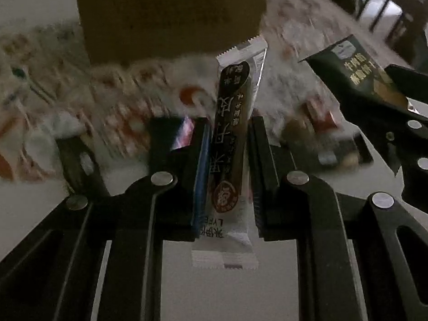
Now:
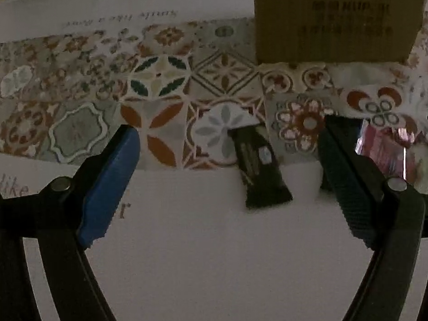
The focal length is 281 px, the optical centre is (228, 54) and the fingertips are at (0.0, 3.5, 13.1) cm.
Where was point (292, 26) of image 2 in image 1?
[118, 24]
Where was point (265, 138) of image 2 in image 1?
[88, 146]
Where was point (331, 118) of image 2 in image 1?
[157, 117]
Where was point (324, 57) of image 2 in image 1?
[157, 53]
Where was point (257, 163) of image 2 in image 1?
[79, 173]
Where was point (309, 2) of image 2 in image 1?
out of view
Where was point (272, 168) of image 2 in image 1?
[94, 177]
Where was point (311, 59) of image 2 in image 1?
[143, 56]
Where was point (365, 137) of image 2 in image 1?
[185, 137]
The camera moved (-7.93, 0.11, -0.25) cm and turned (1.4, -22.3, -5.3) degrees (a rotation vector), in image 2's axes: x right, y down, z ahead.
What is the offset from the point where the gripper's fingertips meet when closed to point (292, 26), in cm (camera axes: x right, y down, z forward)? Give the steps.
Same point in image 1: (118, 24)
Lens distortion: too large to triangulate
Depth by eye: about 33.6 cm
Right of the camera: about 7.9 cm
Down from the camera: about -3.5 cm
Offset = (right, down, depth) - fingertips = (7.9, -3.5, 33.6) - (0.0, 3.5, 13.1) = (7.9, -7.0, 20.5) cm
Would the fingertips close on that exact spot? no
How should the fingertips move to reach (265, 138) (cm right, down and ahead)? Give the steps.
Same point in image 1: (88, 146)
Lens distortion: too large to triangulate
Depth by eye: about 26.5 cm
Right of the camera: about 3.7 cm
Down from the camera: about 8.2 cm
Offset = (right, down, depth) - fingertips = (3.7, 8.2, 26.5) - (0.0, 3.5, 13.1) = (3.7, 4.7, 13.4) cm
Would the fingertips close on that exact spot? no
